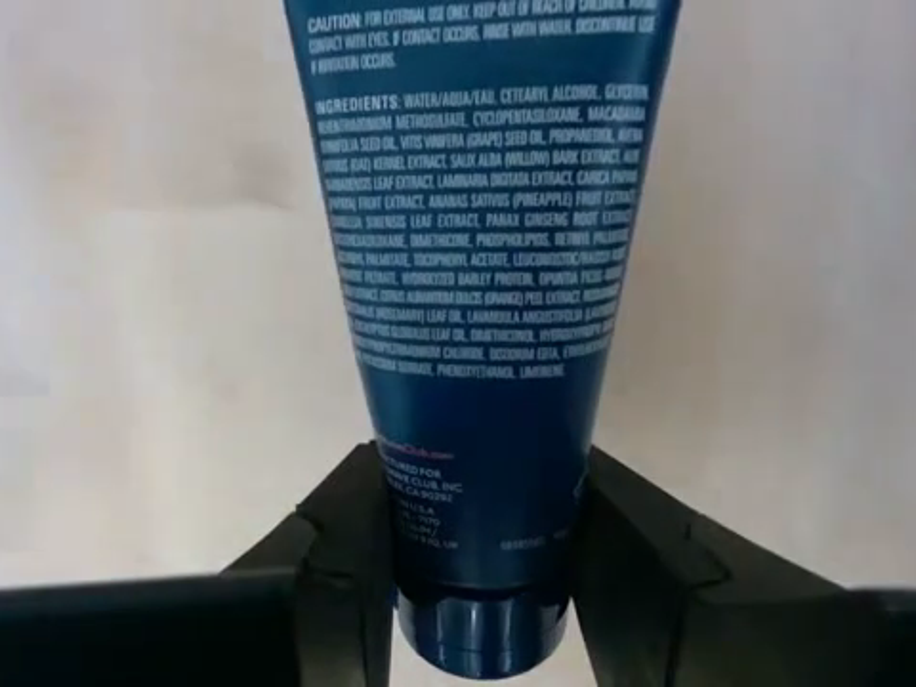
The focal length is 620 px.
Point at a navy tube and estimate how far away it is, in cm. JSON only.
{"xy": [481, 102], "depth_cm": 5.8}
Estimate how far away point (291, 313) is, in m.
0.139
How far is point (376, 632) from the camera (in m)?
0.067
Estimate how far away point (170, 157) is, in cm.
13.6
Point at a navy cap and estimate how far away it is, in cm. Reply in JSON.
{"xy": [485, 636], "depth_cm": 8.4}
